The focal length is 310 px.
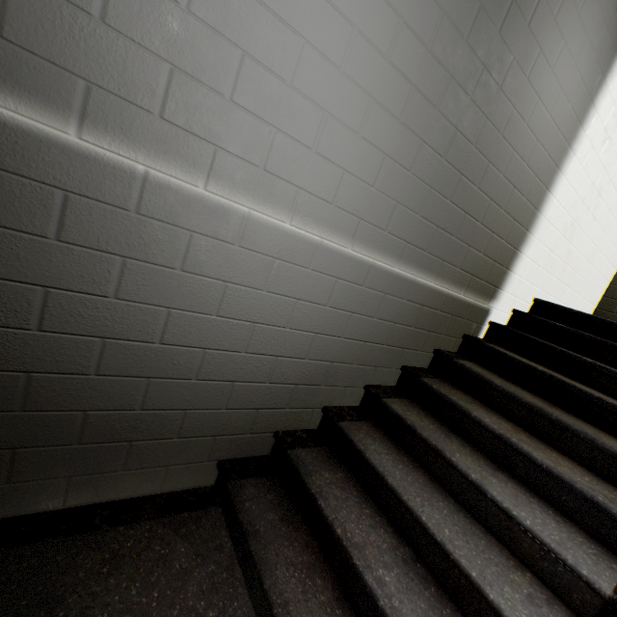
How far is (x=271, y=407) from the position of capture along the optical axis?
1783 millimetres

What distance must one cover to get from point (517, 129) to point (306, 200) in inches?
63.7

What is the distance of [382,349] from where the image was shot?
211 centimetres

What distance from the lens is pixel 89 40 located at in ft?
2.97

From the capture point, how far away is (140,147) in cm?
105

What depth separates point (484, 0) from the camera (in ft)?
5.02

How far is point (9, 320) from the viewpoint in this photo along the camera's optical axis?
3.42ft

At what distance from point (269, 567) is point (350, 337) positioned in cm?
117

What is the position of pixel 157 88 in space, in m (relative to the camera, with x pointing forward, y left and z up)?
(1.02, 0.50, 0.73)

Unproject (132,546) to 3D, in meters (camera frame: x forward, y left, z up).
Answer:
(1.33, 0.76, -1.02)

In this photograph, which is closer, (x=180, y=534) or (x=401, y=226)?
(x=180, y=534)

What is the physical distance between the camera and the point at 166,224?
1.18m

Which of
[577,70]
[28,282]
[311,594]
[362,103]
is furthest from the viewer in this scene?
[577,70]

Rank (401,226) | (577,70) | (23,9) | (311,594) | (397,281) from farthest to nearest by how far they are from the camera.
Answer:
1. (577,70)
2. (397,281)
3. (401,226)
4. (311,594)
5. (23,9)

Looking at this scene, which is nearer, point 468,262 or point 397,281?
point 397,281

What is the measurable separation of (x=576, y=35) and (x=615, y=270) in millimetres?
3173

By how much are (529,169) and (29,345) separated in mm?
3038

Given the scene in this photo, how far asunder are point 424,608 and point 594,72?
3.40 m

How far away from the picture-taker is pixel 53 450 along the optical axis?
1.26 meters

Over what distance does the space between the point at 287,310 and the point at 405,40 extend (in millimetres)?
1359

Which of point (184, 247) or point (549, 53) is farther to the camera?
point (549, 53)

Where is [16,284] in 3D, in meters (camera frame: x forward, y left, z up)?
(1.02, 0.96, 0.08)

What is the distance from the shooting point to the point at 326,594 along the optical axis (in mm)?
1254
